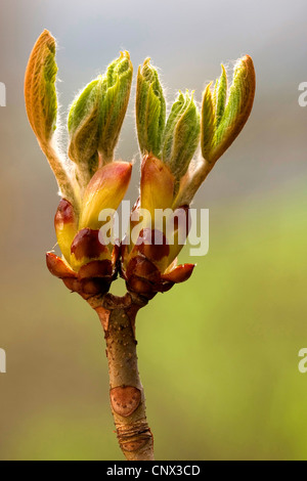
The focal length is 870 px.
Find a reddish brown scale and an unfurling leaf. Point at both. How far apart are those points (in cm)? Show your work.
Reddish brown scale: at (87, 245), depth ≈ 22.1 cm
Unfurling leaf: at (45, 107), depth ≈ 22.7 cm
Offset across the image ≈ 3.8 cm
Depth offset = 22.7 - 22.1 = 0.6 cm
Distance = √(offset across the image² + depth offset²) = √(3.8² + 0.6²) = 3.8 cm
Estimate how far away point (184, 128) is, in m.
0.227
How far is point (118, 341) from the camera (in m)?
0.227
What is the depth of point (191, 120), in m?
0.229
